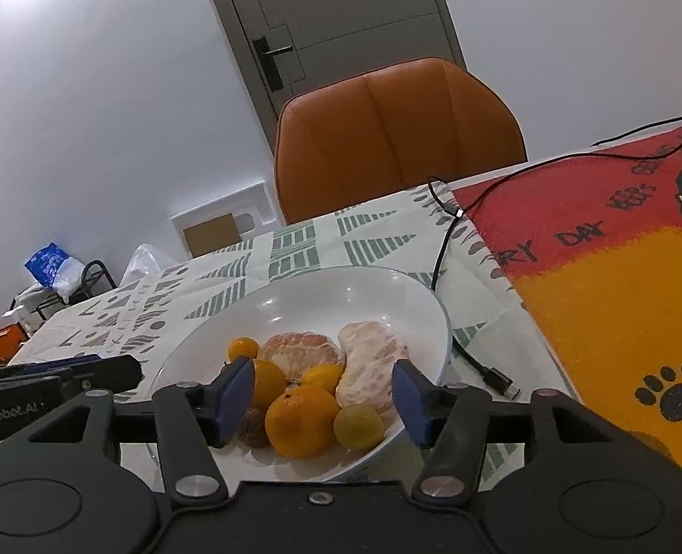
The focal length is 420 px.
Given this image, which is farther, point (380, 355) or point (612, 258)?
point (612, 258)

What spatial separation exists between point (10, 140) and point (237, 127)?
1217 millimetres

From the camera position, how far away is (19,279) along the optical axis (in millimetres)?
1849

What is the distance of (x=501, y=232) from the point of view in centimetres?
38.9

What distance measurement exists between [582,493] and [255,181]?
5.829 feet

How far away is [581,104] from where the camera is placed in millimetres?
875

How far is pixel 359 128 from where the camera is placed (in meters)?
0.76

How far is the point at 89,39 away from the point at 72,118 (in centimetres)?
37.6

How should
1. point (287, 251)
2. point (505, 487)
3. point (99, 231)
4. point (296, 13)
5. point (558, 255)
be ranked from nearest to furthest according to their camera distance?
point (505, 487), point (558, 255), point (287, 251), point (296, 13), point (99, 231)

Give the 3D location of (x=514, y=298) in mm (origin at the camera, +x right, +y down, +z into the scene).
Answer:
(118, 15, 267)

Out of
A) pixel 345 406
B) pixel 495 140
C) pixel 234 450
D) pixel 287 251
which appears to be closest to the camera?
pixel 345 406

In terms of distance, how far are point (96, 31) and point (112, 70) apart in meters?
0.21

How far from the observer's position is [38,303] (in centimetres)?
175.4

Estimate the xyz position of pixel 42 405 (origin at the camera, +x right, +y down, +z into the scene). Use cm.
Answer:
(-11.2, 5.0, 12.3)

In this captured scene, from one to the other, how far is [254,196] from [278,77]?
0.52 m

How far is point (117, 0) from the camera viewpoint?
1.29 m

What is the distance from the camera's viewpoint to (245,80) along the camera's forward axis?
5.004ft

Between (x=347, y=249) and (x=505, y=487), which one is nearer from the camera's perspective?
(x=505, y=487)

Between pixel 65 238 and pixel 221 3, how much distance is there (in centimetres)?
135.5

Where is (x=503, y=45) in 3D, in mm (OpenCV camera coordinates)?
(540, -750, 1137)

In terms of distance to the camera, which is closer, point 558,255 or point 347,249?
point 558,255

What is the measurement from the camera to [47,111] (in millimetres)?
1477

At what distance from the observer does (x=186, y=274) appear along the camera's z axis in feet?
1.77
